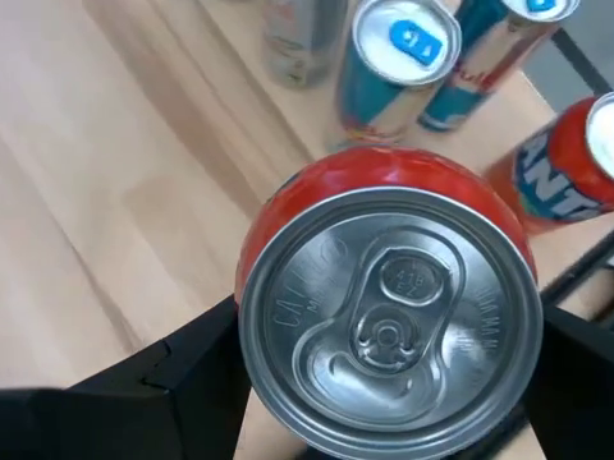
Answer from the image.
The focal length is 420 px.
viewer distance to the orange Fanta can located at x=604, y=160	20.2cm
the red can located at x=389, y=304 observed depth	7.8cm
the pale shelf located at x=195, y=192 camera distance	36.0cm
